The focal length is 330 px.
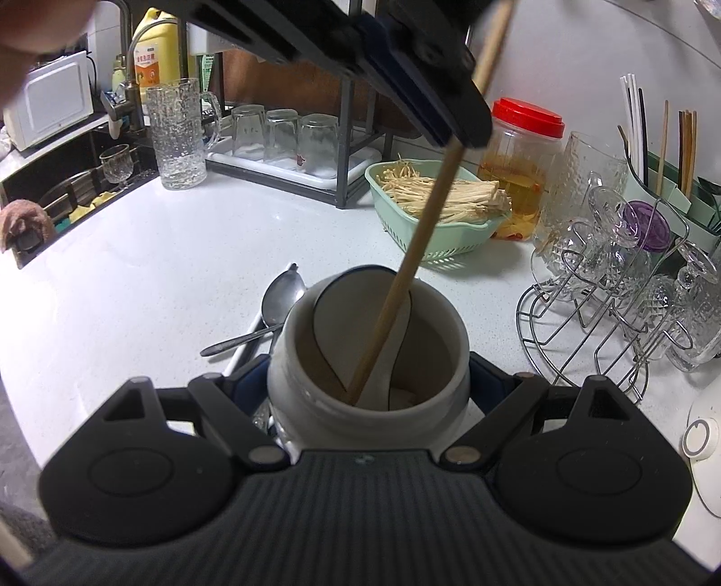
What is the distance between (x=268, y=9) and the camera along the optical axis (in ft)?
0.247

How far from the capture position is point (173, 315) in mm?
262

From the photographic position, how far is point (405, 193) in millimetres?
356

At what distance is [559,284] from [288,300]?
0.861 ft

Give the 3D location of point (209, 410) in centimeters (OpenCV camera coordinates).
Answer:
(-3.6, 3.1, 6.7)

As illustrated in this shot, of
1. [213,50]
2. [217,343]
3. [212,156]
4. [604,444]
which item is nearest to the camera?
[604,444]

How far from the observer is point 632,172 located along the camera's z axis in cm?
27.3

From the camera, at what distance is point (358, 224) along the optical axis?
0.392 meters

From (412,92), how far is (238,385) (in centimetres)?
10.9

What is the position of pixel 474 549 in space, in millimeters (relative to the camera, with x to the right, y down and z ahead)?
(16, 39, 34)

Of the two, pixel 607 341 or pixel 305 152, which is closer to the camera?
pixel 607 341

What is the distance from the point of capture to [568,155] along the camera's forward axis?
0.318 metres

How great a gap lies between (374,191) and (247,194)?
19.0 cm

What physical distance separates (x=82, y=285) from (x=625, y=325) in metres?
0.590

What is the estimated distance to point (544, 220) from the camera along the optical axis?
14.84 inches

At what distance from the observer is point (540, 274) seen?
0.353m

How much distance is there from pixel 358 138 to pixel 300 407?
382mm

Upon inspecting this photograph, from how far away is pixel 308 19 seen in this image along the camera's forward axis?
0.080 metres

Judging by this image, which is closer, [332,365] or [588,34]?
[332,365]

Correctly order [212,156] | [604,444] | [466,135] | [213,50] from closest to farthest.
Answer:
[604,444] → [466,135] → [213,50] → [212,156]

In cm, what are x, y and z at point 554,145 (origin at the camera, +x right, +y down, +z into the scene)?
(22.0, -15.3, 32.2)
